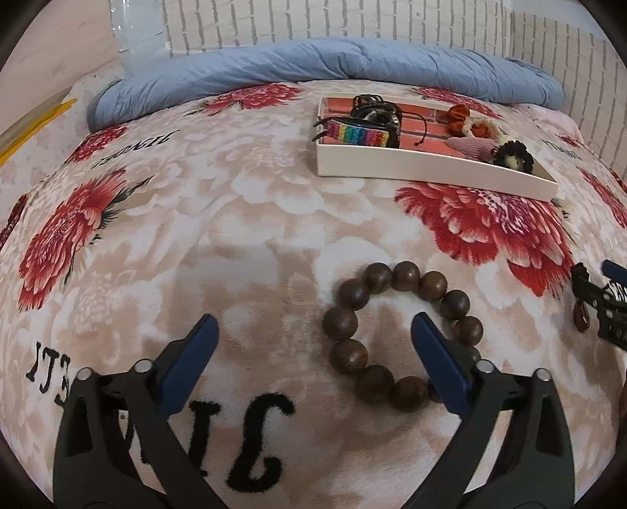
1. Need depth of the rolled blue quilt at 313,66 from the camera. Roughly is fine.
Maybe 56 cm.
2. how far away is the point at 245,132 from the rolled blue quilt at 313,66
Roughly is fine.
About 45 cm.
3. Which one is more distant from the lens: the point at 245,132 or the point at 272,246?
Probably the point at 245,132.
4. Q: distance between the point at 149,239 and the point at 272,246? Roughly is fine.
Approximately 12 cm.
